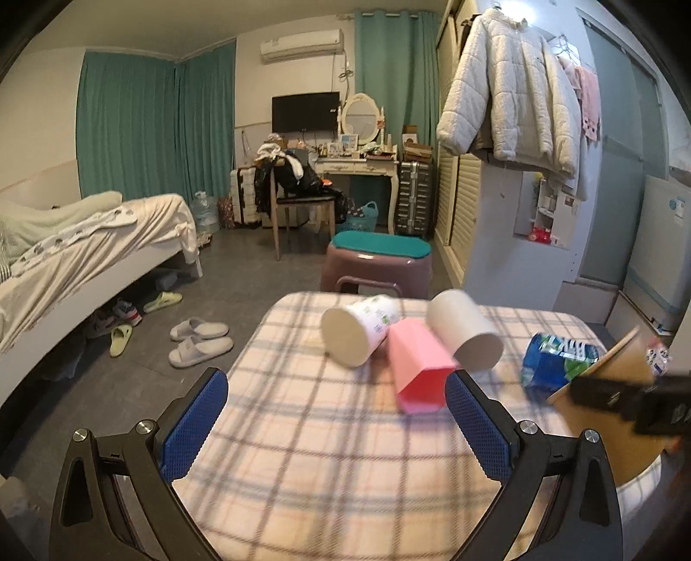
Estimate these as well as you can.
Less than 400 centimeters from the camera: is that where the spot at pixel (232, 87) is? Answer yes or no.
Yes.

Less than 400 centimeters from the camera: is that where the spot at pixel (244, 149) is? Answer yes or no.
Yes.

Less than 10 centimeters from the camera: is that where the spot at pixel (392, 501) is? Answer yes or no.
No.

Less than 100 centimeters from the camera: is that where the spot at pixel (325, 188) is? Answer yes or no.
No.

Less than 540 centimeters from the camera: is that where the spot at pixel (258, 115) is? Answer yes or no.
Yes.

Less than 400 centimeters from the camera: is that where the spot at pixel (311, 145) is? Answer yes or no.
Yes.

